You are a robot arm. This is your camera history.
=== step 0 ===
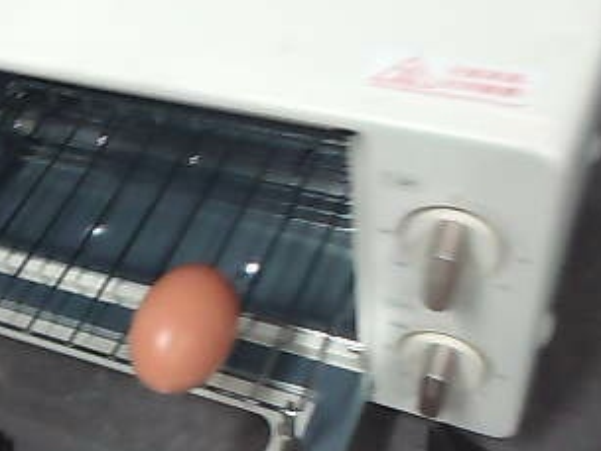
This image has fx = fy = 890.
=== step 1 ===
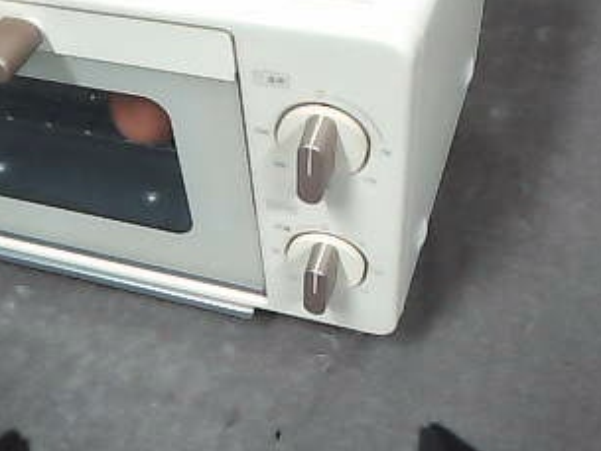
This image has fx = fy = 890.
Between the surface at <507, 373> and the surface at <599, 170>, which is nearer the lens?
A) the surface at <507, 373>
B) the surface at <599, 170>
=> A
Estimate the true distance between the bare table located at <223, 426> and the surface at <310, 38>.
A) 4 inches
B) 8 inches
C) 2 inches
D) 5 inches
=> B
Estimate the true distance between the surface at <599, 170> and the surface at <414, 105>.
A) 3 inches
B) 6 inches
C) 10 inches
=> C
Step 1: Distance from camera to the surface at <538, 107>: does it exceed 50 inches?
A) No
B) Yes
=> A
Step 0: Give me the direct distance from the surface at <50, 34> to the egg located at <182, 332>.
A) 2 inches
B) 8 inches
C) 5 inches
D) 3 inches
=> C
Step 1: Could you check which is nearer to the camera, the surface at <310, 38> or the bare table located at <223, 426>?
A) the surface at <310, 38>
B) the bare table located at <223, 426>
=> A
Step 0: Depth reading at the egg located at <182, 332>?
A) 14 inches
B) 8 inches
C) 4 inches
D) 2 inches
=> A
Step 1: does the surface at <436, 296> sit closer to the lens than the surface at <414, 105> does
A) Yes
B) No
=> B
